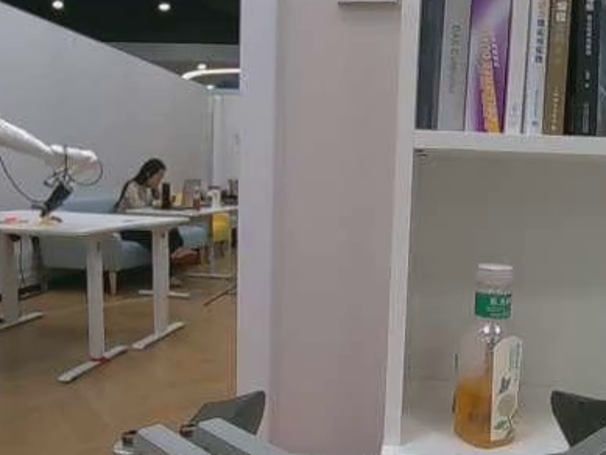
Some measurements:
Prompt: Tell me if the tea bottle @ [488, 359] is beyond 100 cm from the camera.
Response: Nope

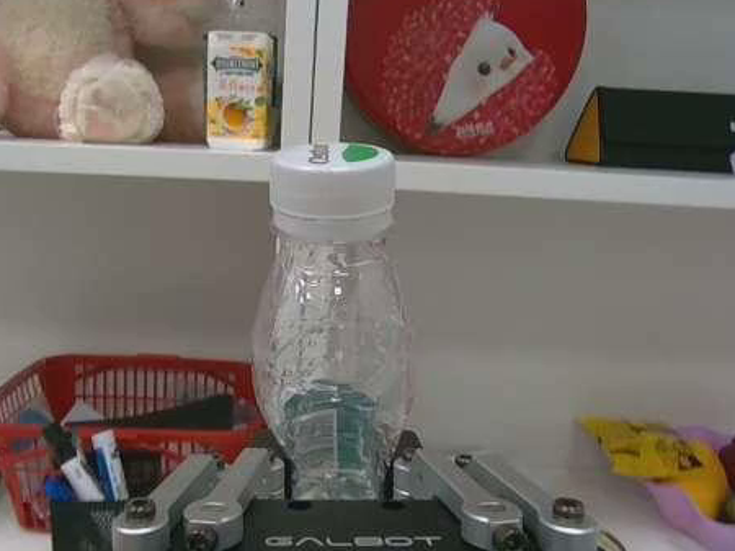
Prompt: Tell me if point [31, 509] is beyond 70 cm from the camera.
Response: Nope

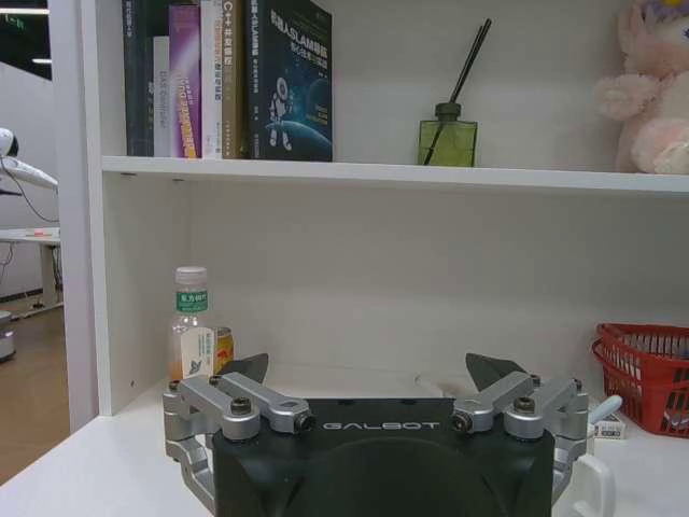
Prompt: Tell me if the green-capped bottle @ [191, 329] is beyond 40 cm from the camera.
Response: Yep

